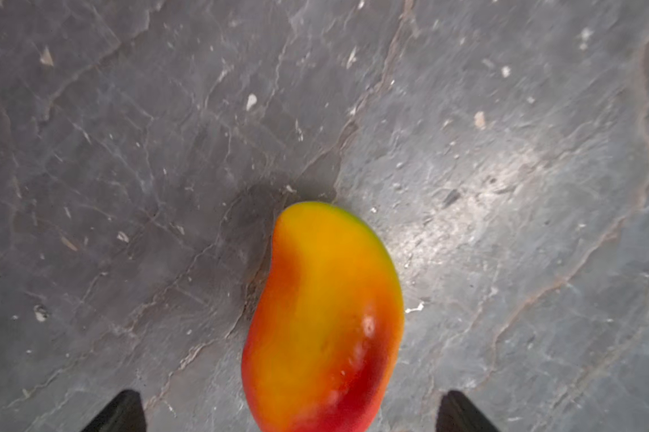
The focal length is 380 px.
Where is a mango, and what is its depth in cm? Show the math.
Pixel: (323, 338)
Opposite edges: (253, 316), (397, 352)
Span in pixels = sqrt((397 - 253)**2 + (352 - 316)**2) = 148 px
True span ~ 4.8 cm
Depth = focal length * true span / span in pixels = 380 * 4.8 / 148 = 12.3 cm
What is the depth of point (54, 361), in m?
0.16
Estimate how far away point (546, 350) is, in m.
0.17
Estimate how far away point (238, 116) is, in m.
0.14
